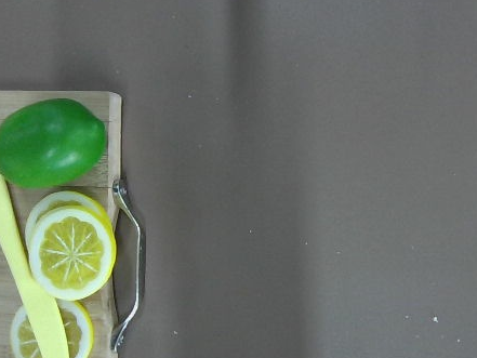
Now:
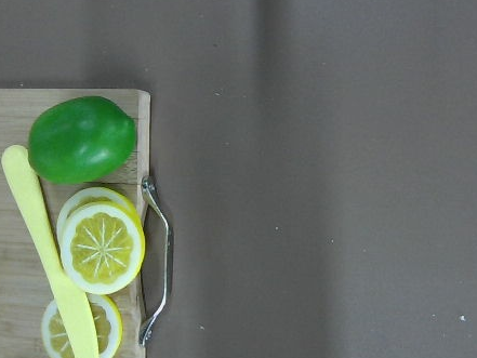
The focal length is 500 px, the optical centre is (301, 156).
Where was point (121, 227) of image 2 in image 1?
[91, 232]
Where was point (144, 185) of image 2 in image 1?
[115, 188]
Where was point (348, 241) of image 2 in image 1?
[322, 244]
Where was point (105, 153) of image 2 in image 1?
[74, 156]
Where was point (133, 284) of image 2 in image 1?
[104, 290]
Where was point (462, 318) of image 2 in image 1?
[435, 319]
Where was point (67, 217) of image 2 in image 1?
[36, 222]
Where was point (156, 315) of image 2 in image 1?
[128, 320]
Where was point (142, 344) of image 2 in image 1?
[114, 350]
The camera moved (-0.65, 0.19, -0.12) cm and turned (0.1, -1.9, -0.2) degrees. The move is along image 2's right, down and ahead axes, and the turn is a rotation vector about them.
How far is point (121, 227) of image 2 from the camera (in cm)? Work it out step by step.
In image 1: (91, 232)
Lens distortion: small
Corrected for the turn = (91, 232) rotated by (-0.1, 1.9, 0.2) degrees = (110, 231)
Disparity in x = 110 - 121 = -11 px
Pixels from centre = 110 - 301 = -191 px
Depth = (focal length * move right - pixels from centre * move ahead) / disparity = (500 * (-0.65) - (-191) * (-0.12)) / (-11) = (-325 - 22.92) / (-11) = -347.92 / (-11) = 31.6 cm
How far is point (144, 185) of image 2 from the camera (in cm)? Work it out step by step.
In image 1: (115, 188)
Lens distortion: small
Corrected for the turn = (115, 188) rotated by (-0.1, 1.9, 0.2) degrees = (134, 188)
Disparity in x = 134 - 144 = -10 px
Pixels from centre = 134 - 301 = -167 px
Depth = (focal length * move right - pixels from centre * move ahead) / disparity = (500 * (-0.65) - (-167) * (-0.12)) / (-10) = (-325 - 20.04) / (-10) = -345.04 / (-10) = 34.5 cm
